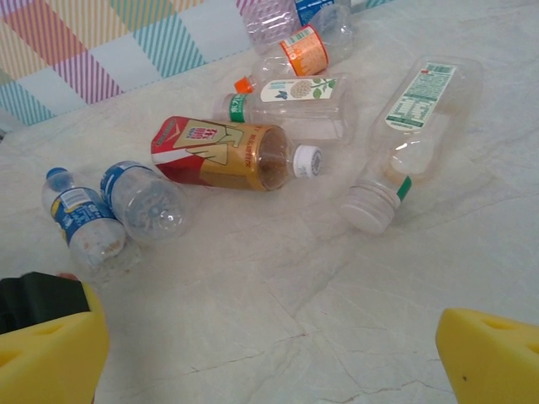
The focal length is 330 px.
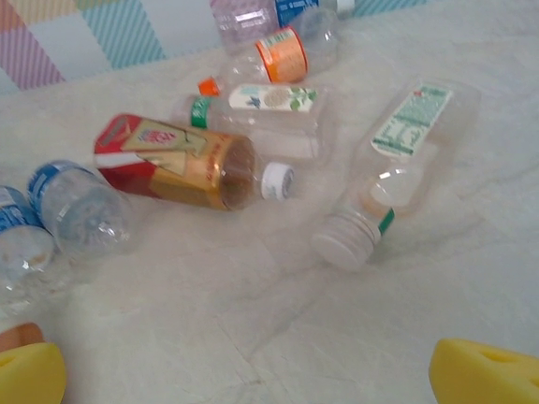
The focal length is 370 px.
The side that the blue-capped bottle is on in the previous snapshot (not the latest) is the left.
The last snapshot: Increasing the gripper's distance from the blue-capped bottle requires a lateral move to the right.
